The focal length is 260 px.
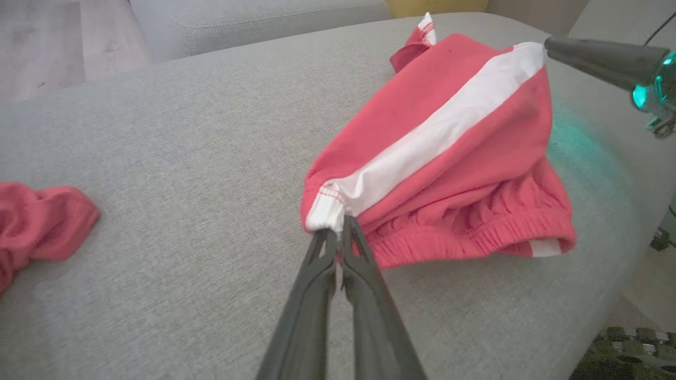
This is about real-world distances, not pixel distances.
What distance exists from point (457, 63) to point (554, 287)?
18.6cm

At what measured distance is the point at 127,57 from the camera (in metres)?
1.066

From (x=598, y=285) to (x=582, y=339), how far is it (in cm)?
4.9

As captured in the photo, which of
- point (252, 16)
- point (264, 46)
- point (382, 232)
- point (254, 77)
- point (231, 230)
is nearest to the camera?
point (382, 232)

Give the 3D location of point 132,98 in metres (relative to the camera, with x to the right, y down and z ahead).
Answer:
(-0.201, -0.100, 0.244)

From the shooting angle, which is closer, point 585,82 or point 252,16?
point 585,82

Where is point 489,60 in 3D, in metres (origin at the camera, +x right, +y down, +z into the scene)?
(0.127, -0.118, 0.211)

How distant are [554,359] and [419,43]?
276 mm

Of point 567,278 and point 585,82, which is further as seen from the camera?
point 585,82

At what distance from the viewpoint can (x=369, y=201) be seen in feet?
0.379

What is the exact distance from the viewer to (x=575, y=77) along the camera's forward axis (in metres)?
0.358

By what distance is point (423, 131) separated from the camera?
0.141 metres

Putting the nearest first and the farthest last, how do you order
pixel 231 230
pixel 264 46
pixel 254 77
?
pixel 231 230, pixel 254 77, pixel 264 46

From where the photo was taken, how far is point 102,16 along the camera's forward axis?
52.67 inches

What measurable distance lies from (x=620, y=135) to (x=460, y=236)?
1.049 feet

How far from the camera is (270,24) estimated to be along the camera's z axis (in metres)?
0.527

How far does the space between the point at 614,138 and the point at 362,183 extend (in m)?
0.365

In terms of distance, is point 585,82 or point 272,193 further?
point 585,82

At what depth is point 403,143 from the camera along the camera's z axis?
134 mm

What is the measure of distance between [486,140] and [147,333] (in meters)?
0.218

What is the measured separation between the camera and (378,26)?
406mm

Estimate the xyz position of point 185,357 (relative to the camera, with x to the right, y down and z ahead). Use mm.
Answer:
(-77, 78, 126)

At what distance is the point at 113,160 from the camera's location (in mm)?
191
